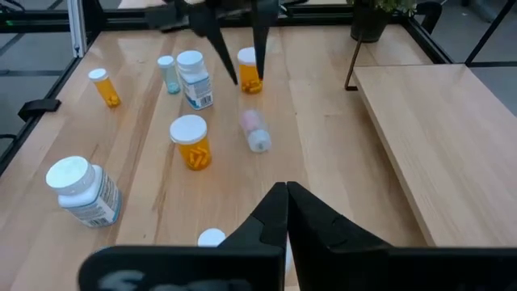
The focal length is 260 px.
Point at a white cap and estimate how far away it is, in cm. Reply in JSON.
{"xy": [187, 129], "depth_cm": 32.1}
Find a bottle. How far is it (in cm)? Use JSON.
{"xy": [77, 179], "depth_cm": 25.8}
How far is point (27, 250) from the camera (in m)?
0.293
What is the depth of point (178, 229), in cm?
30.8
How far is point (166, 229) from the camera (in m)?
0.308
